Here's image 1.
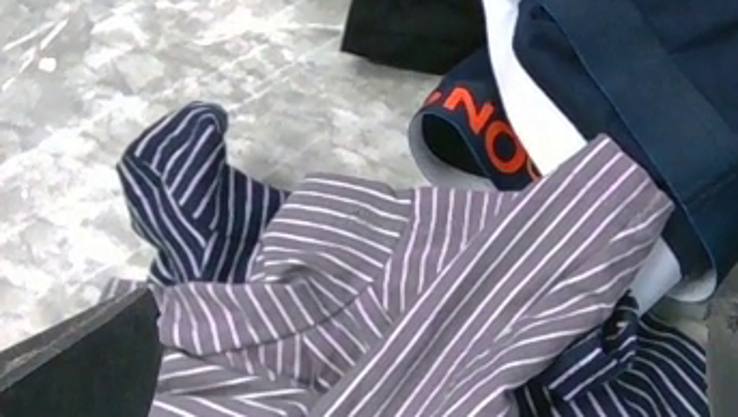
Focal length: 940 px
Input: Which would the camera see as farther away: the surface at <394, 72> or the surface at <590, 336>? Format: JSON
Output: {"estimate": "surface at <394, 72>"}
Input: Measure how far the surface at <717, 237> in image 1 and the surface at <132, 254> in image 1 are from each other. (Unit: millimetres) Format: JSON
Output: {"estimate_mm": 228}
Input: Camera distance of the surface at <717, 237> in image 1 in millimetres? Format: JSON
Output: {"estimate_mm": 314}
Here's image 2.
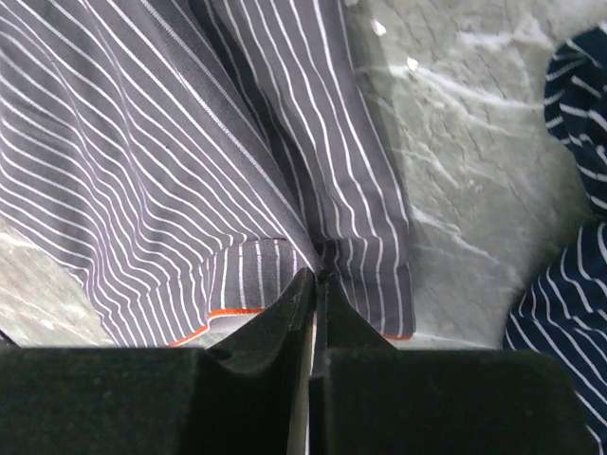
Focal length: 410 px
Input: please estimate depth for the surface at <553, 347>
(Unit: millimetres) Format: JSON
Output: {"estimate_mm": 138}
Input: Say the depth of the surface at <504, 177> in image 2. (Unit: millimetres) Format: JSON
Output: {"estimate_mm": 118}
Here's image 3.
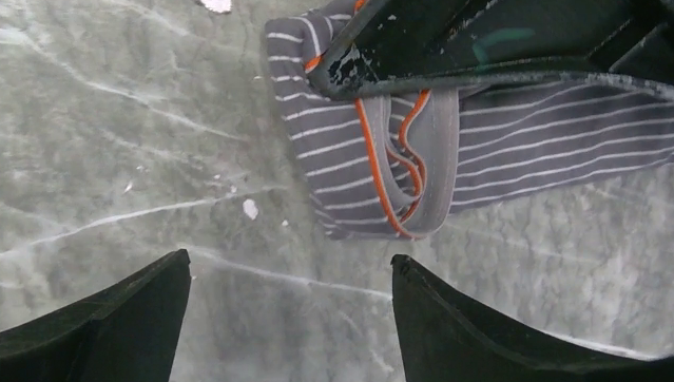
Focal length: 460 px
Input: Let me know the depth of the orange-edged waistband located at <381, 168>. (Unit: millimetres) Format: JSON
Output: {"estimate_mm": 155}
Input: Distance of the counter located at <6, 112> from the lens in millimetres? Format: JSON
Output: {"estimate_mm": 149}
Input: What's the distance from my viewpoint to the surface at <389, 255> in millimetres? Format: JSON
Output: {"estimate_mm": 202}
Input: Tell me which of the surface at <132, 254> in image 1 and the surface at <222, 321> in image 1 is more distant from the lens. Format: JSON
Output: {"estimate": "surface at <132, 254> in image 1"}
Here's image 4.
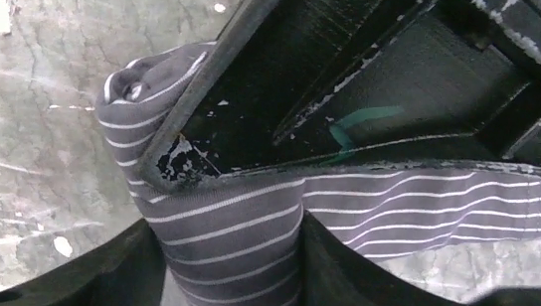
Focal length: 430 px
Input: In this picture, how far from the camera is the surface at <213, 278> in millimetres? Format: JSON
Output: {"estimate_mm": 119}
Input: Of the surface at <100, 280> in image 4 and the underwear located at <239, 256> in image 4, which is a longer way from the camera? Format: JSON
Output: {"estimate": "underwear located at <239, 256> in image 4"}
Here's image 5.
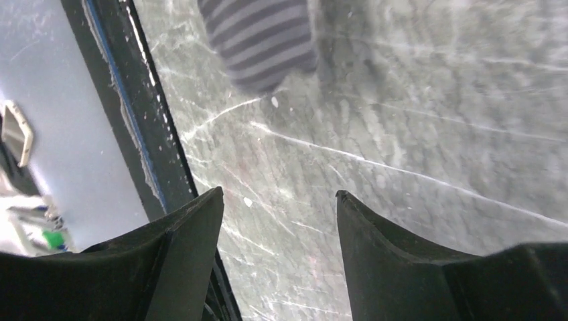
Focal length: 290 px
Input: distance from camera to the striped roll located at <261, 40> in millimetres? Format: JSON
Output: {"estimate_mm": 211}
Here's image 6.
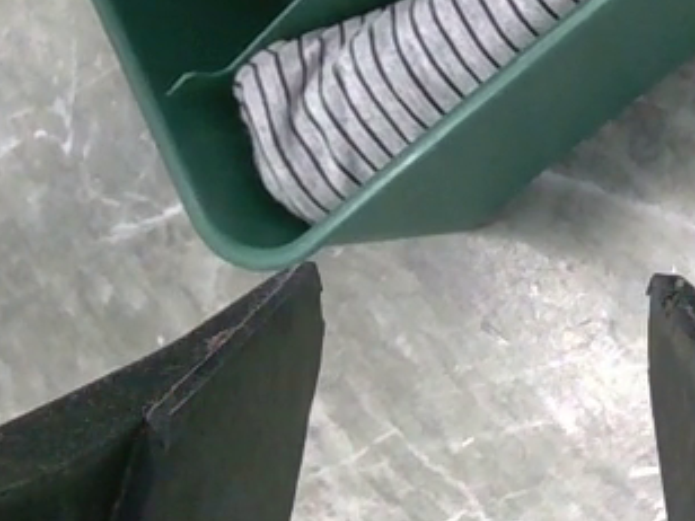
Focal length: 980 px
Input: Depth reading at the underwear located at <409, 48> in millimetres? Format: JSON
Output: {"estimate_mm": 236}
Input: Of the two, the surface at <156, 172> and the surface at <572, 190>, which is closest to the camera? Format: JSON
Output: {"estimate": "surface at <572, 190>"}
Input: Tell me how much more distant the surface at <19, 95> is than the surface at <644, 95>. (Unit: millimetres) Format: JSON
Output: {"estimate_mm": 175}
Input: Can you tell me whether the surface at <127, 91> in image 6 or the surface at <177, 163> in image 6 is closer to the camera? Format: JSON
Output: {"estimate": "surface at <177, 163> in image 6"}
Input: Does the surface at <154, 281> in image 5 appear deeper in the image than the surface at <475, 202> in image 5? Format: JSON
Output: {"estimate": false}
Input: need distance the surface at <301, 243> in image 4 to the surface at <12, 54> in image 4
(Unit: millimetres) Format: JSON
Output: {"estimate_mm": 99}
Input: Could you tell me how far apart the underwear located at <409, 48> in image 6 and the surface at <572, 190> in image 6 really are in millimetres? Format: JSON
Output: {"estimate_mm": 73}
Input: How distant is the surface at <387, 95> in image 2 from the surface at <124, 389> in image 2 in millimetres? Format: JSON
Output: {"estimate_mm": 107}
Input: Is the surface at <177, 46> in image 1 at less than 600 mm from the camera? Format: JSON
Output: {"estimate": true}
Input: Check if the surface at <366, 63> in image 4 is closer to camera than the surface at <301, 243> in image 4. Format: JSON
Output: {"estimate": true}
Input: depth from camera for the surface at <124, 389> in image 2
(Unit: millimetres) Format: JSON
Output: {"estimate_mm": 32}
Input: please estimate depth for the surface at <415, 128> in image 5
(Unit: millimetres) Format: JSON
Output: {"estimate_mm": 177}
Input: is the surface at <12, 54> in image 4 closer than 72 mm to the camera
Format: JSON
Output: {"estimate": false}
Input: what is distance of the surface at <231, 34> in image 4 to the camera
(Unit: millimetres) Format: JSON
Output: {"estimate_mm": 85}
